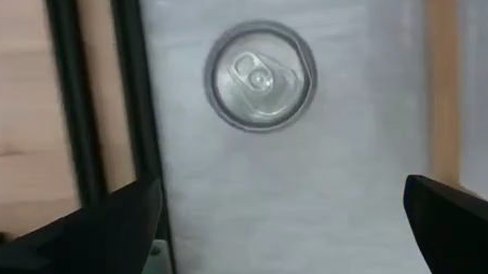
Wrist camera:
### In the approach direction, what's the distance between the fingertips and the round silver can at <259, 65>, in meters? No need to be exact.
0.21 m

